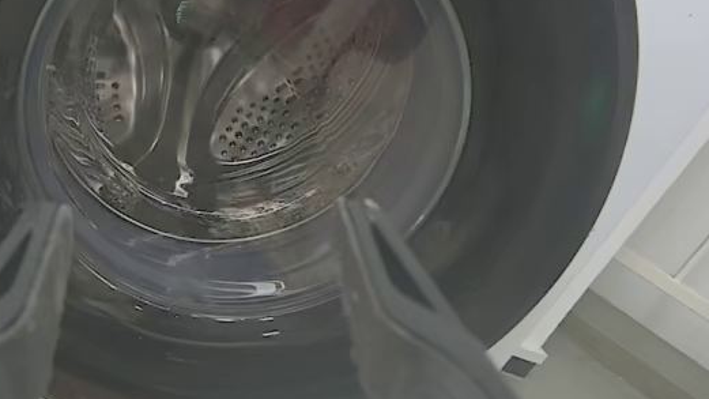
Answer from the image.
[request] Estimate depth: the spot at pixel (660,79). Use inches.
[reply] 20.1
[request] Along the viewing direction, how far away is the spot at pixel (530,369) in inches?
[reply] 59.1
[request] If you measured from the camera, would the spot at pixel (199,132) or the spot at pixel (700,247) be closer?
[reply] spot at pixel (199,132)
[request] How far is the spot at pixel (183,125) to the spot at pixel (530,369) in inches?
[reply] 47.2
[request] Tell me the distance between the camera and the spot at pixel (191,260). Use inches.
[reply] 21.0
[request] Give me the depth of the spot at pixel (183,125). Use inches.
[reply] 19.2
[request] What depth would a depth sensor at the camera report for the spot at pixel (606,164) in inches?
[reply] 19.0
